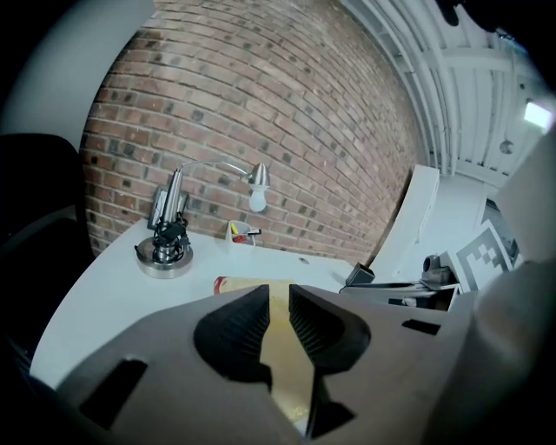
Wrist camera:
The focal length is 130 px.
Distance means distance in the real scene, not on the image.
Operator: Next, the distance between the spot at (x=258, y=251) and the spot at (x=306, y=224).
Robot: 282 millimeters
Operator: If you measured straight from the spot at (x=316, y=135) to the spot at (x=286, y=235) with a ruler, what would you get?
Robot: 488 millimeters
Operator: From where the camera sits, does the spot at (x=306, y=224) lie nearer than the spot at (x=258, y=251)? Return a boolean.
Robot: False
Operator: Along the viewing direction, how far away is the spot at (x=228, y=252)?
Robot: 422 millimeters
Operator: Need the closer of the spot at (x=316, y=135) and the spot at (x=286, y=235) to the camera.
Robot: The spot at (x=316, y=135)
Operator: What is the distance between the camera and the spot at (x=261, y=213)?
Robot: 544 millimeters
